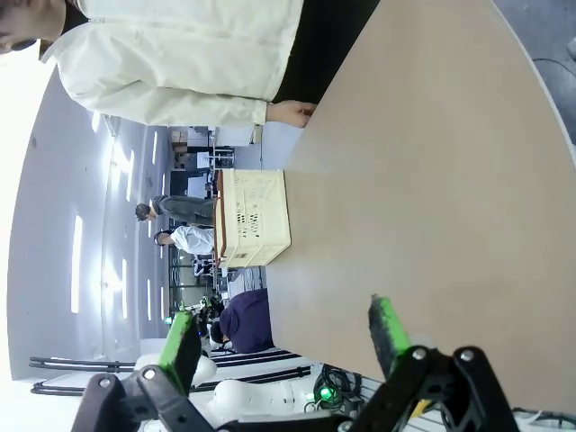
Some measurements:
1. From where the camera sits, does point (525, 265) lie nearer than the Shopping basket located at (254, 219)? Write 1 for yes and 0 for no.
1
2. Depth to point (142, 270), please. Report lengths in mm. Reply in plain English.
Point (142, 270) appears at a camera distance of 4525 mm.
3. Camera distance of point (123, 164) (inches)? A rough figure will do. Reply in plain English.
Point (123, 164) is at a depth of 161 in.
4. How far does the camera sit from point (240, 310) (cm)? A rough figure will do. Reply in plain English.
Looking through the camera, point (240, 310) is about 202 cm away.
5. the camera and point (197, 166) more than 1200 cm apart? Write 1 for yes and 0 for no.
0
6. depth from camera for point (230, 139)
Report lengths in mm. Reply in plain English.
In camera coordinates, point (230, 139) has a depth of 5024 mm.
